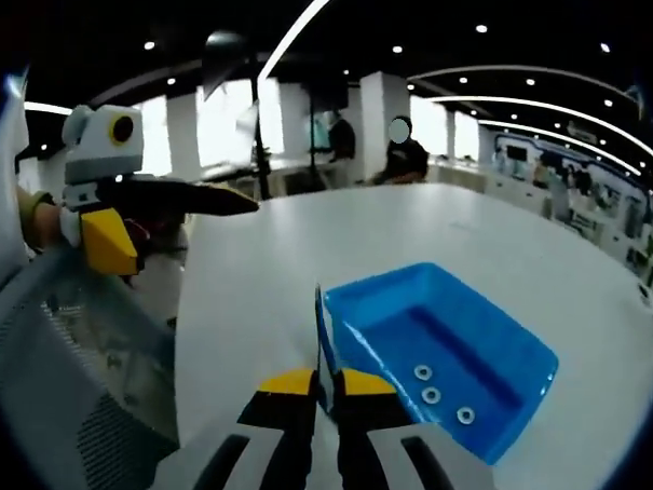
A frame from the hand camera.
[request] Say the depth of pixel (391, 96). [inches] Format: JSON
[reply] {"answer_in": 118.9}
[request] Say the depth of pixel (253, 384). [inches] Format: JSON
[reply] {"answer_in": 5.9}
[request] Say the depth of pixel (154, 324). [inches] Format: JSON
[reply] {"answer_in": 7.1}
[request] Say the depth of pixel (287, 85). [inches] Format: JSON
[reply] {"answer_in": 134.8}
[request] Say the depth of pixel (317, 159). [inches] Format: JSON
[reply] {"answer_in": 85.3}
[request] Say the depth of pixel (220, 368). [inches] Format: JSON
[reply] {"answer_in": 6.4}
